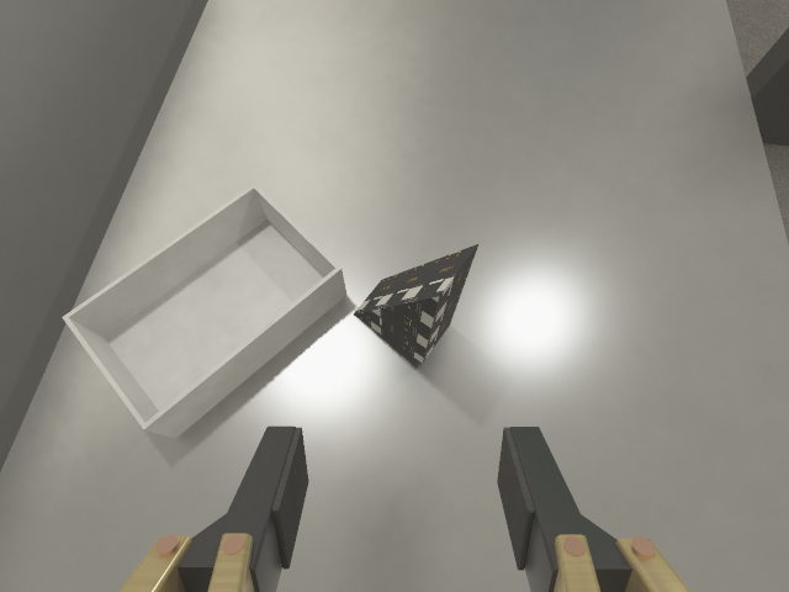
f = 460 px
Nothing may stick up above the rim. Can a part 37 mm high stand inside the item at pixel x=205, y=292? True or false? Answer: True.
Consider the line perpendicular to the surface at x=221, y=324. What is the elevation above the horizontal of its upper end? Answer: 90°.
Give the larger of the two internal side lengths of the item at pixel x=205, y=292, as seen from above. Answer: 225 mm.
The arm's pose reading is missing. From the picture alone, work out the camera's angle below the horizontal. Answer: 66°.
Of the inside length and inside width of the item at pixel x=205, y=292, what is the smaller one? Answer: 139 mm.
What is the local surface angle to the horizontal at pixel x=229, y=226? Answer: 90°.
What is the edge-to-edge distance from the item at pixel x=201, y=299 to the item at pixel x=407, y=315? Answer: 21 mm.
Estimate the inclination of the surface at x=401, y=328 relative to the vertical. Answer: 0°.
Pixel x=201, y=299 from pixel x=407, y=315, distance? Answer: 260 mm.
